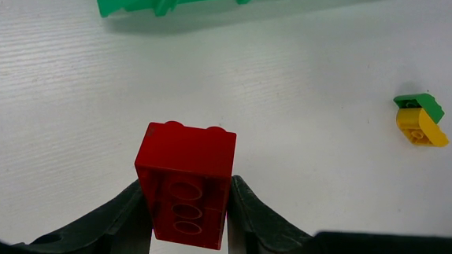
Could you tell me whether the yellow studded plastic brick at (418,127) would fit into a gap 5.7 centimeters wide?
yes
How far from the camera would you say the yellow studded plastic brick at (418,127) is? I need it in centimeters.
36.8 centimeters
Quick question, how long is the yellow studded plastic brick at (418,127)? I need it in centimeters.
5.8 centimeters
